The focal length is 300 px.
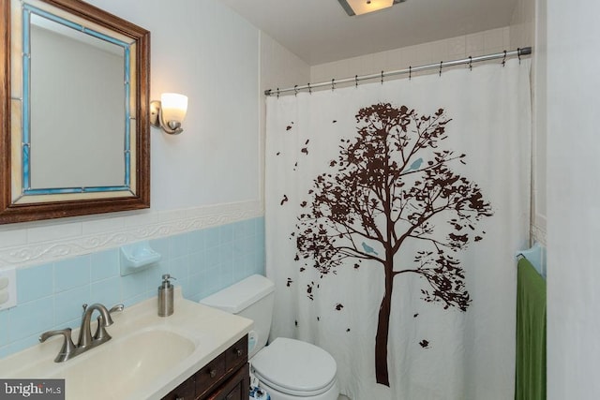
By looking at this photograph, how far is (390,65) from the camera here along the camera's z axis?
2.42m

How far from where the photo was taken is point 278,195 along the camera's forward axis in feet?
6.84

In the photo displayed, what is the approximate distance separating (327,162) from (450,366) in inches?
53.3

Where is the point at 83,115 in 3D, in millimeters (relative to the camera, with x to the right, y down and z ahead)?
(-827, -323, 1145)

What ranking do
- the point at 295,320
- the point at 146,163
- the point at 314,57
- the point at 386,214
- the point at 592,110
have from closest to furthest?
1. the point at 592,110
2. the point at 146,163
3. the point at 386,214
4. the point at 295,320
5. the point at 314,57

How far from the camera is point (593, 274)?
1.13 feet

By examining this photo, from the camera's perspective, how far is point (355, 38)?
219cm

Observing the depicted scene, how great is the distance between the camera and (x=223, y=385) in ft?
3.80

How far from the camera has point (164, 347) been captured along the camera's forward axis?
1210 millimetres

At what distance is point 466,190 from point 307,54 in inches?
66.1

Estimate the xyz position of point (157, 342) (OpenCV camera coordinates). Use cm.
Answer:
(-58, 58, 121)

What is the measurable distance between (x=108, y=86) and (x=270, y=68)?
1230 millimetres

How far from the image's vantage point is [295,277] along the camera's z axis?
2.06 metres

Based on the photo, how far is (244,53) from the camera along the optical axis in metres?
1.93

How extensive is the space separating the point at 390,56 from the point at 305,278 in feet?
6.13

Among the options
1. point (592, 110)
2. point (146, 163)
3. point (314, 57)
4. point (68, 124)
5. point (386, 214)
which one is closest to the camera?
point (592, 110)

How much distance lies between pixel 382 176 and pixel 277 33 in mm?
1270

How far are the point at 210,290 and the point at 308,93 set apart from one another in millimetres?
1371

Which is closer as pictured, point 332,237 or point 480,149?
point 480,149

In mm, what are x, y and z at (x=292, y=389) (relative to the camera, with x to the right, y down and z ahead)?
(-34, 903, 1425)

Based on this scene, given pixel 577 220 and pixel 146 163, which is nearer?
pixel 577 220

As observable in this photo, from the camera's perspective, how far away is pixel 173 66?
1.48 m

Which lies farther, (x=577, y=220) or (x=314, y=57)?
(x=314, y=57)
